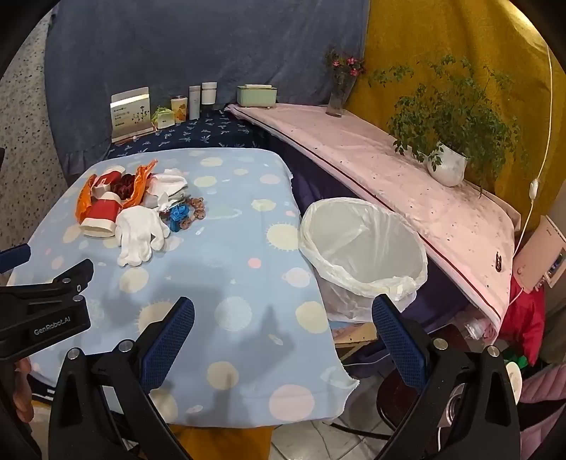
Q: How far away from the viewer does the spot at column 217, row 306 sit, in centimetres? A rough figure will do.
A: 26 cm from the camera.
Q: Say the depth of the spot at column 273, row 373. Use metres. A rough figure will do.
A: That's 0.21 m.
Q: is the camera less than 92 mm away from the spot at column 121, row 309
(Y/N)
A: N.
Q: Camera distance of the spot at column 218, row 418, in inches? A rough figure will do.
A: Approximately 6 in.
